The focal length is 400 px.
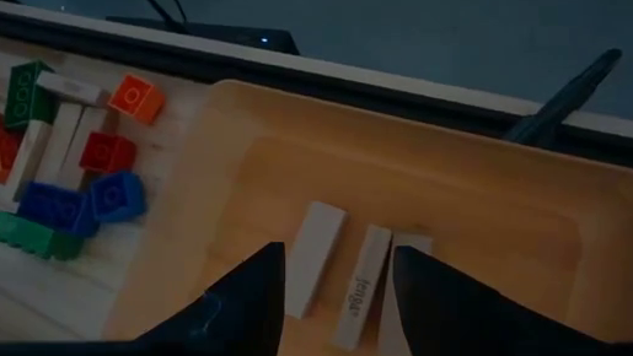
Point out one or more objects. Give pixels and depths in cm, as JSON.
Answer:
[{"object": "orange tray", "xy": [499, 212], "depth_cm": 25.9}]

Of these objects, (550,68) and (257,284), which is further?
(550,68)

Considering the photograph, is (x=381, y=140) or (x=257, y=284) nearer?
(x=257, y=284)

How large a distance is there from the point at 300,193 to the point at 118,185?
0.466ft

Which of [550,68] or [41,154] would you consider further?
[550,68]

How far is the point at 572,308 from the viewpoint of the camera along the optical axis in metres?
0.234

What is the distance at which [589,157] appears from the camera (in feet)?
0.821

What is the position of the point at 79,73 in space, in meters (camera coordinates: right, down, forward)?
(-0.226, -0.100, 0.376)

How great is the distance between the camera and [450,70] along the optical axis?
3.878 feet

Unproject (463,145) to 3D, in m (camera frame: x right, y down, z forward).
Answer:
(0.082, -0.018, 0.226)

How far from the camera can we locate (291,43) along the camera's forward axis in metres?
0.791

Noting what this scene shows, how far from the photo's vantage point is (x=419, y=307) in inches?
3.42

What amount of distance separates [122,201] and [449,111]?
0.248m

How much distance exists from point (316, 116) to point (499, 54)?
3.586 feet

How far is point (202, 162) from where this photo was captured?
10.79 inches

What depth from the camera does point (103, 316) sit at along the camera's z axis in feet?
0.986

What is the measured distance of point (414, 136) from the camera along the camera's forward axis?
238mm

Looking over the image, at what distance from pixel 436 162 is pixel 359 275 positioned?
9.0cm
